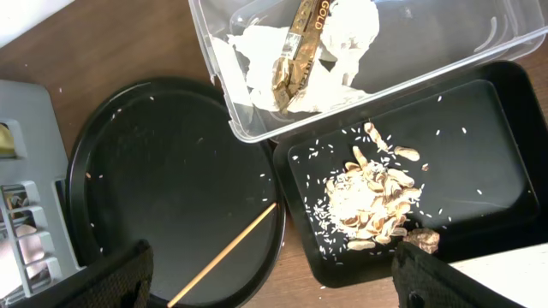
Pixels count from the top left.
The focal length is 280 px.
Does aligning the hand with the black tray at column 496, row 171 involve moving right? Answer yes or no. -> yes
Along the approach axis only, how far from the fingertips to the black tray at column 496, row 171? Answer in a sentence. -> Depth-wise, along the approach, the black tray at column 496, row 171 lies in front of the fingers by 20.2 cm.
